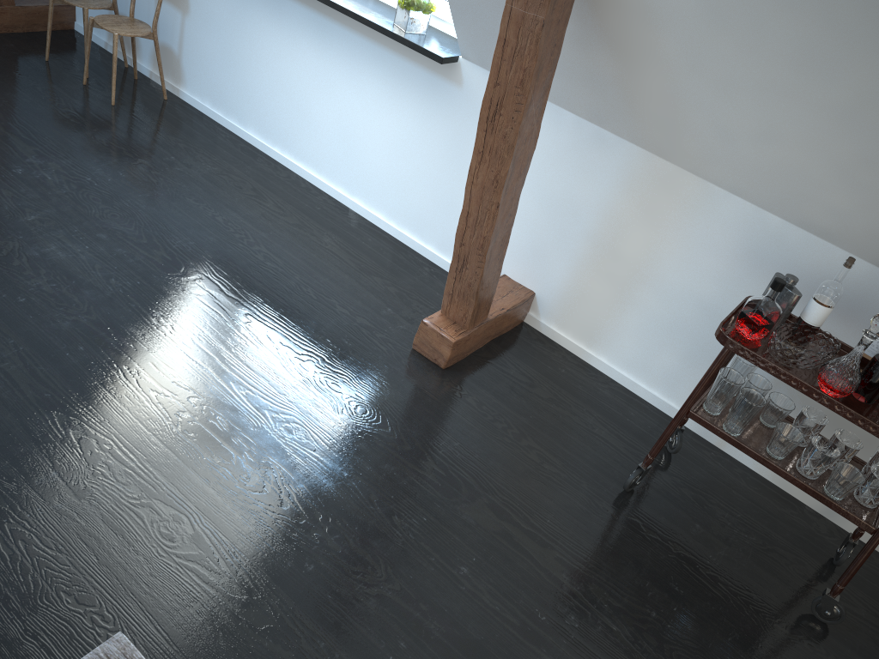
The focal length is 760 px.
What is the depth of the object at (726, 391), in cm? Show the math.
Opposite edges: (736, 370), (707, 412)
True span ≈ 17.2 cm
Span in the image = √((736 - 707)² + (412 - 370)²) = 51 px
Distance from the camera = focal length × true span / span in the image = 760 × 17.2 / 51 = 256.3 cm
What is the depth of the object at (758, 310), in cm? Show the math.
Opposite edges: (785, 276), (743, 338)
True span ≈ 23.4 cm
Span in the image = √((785 - 743)² + (338 - 276)²) = 75 px
Distance from the camera = focal length × true span / span in the image = 760 × 23.4 / 75 = 237.1 cm
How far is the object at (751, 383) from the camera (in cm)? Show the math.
Opposite edges: (751, 371), (737, 401)
True span ≈ 10.9 cm
Span in the image = √((751 - 737)² + (401 - 371)²) = 33 px
Distance from the camera = focal length × true span / span in the image = 760 × 10.9 / 33 = 251.0 cm
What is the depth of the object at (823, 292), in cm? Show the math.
Opposite edges: (853, 257), (807, 324)
True span ≈ 25.8 cm
Span in the image = √((853 - 807)² + (324 - 257)²) = 81 px
Distance from the camera = focal length × true span / span in the image = 760 × 25.8 / 81 = 242.1 cm
